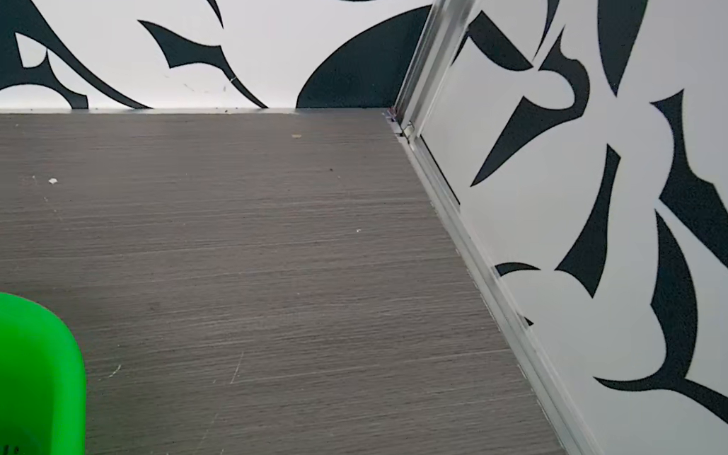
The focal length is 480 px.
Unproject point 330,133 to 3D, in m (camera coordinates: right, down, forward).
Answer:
(-0.047, -0.104, 0.589)

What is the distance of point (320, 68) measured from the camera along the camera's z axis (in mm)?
618

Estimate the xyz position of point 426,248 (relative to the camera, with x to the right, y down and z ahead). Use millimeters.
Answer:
(54, 21, 504)

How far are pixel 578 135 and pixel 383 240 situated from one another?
182mm

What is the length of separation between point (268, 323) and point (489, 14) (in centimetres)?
40.0

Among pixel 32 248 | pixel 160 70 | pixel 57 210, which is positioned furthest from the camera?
pixel 160 70

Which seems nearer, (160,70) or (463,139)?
(160,70)

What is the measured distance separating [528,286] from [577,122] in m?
0.151

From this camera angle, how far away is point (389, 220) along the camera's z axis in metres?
0.516

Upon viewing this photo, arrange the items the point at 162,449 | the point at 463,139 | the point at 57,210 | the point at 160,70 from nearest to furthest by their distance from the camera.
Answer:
the point at 162,449 → the point at 57,210 → the point at 160,70 → the point at 463,139

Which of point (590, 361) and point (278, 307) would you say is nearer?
point (278, 307)

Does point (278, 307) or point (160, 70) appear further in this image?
point (160, 70)

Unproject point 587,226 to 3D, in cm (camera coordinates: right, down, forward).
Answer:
(18.0, 0.2, 47.2)

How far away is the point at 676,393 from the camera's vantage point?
0.408 metres

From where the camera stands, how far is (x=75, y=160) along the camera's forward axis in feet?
1.445

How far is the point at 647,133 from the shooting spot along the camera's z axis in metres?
0.428

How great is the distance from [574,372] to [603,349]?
3.8cm

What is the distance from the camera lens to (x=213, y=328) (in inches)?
14.46

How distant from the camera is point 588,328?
0.472 meters

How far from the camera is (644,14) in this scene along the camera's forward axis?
1.410 ft

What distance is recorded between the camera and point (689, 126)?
1.320 feet

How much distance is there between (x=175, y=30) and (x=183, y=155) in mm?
138

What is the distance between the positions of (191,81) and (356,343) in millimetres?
364
